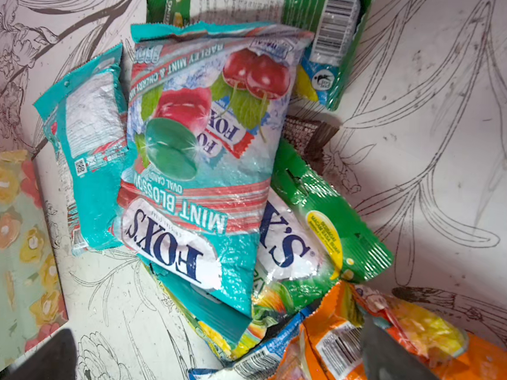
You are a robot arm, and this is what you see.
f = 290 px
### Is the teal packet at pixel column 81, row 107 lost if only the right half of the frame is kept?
Yes.

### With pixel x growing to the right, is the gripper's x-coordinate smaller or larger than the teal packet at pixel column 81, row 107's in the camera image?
Larger.

